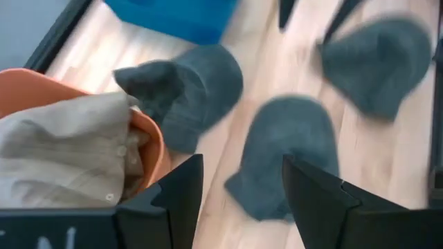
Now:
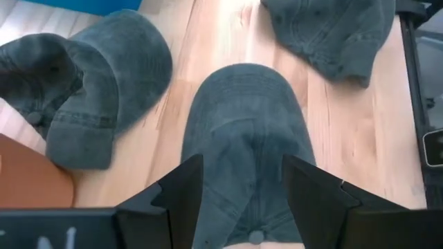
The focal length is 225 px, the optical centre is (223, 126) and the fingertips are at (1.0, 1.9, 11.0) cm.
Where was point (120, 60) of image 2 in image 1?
[210, 82]
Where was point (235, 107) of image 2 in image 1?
[286, 127]
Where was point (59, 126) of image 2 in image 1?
[169, 123]
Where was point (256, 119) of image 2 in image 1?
[300, 138]
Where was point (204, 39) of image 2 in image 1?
[267, 70]
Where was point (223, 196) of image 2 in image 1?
[271, 186]
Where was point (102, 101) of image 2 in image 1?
[197, 110]
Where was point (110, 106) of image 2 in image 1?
[201, 113]
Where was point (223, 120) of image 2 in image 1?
[276, 135]
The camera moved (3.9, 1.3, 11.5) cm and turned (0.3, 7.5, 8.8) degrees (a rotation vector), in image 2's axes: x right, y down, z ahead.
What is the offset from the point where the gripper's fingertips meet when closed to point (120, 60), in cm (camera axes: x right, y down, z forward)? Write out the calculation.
Same point in image 1: (210, 82)
Lens distortion: small
Without the rotation = (210, 82) rotated by (-0.3, -7.5, -8.8) degrees = (174, 87)
Parallax in x = 174 - 120 = 54 px
Pixels from centre = 174 - 223 = -49 px
Depth = (focal length * move right - pixels from centre * move ahead) / parallax = (225 * 3.9 - (-49) * 11.5) / 54 = (877.5 - (-563.5)) / 54 = 1441 / 54 = 26.7 cm
Right of the camera ≈ -12.4 cm
Down from the camera ≈ -7.9 cm
From the fingertips = (right, down, depth) - fingertips = (-12.4, -7.9, 26.7) - (1.0, 1.9, 11.0) = (-13.4, -9.8, 15.7) cm
Would closing now pinch that exact spot? no
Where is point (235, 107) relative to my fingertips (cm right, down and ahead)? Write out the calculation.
Same point in image 1: (286, 127)
Lens distortion: small
Without the rotation = (286, 127) rotated by (-0.3, -7.5, -8.8) degrees = (255, 121)
Parallax in x = 255 - 235 = 20 px
Pixels from centre = 255 - 223 = 32 px
Depth = (focal length * move right - pixels from centre * move ahead) / parallax = (225 * 3.9 - 32 * 11.5) / 20 = (877.5 - 368) / 20 = 509.5 / 20 = 25.5 cm
Right of the camera = (x - centre x) * depth / focal length = (235 - 223) * 25.5 / 225 = 1.4 cm
Down from the camera = (y - centre y) * depth / focal length = (107 - 126) * 25.5 / 225 = -2.2 cm
From the fingertips = (right, down, depth) - fingertips = (1.4, -2.2, 25.5) - (1.0, 1.9, 11.0) = (0.4, -4.1, 14.5) cm
Would closing now pinch that exact spot? no
